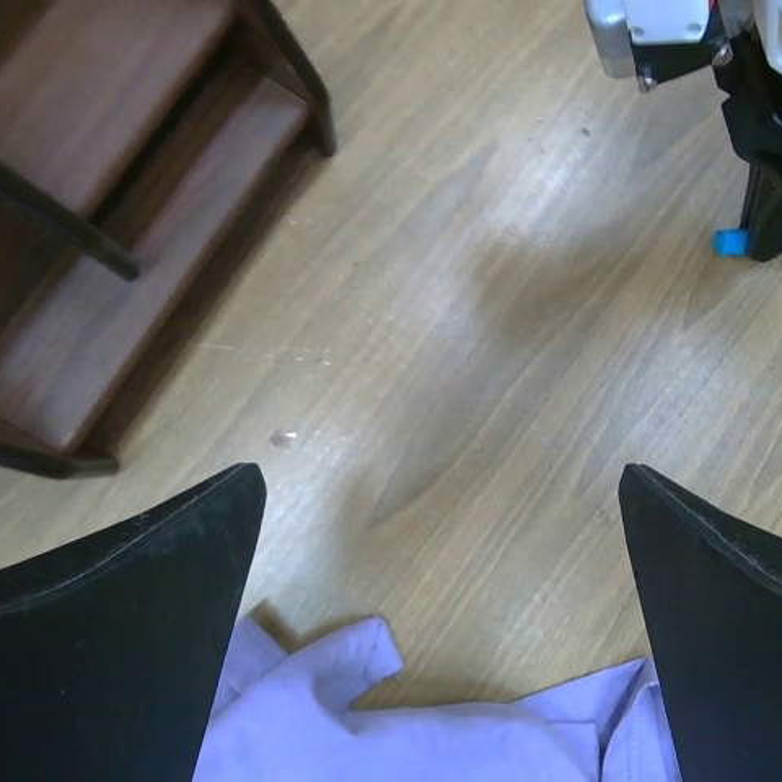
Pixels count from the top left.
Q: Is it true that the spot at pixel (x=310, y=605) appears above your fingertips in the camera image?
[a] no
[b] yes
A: [a] no
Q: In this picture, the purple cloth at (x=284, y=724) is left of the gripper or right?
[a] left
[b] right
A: [a] left
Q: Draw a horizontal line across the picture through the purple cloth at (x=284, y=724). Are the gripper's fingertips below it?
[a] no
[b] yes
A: [a] no
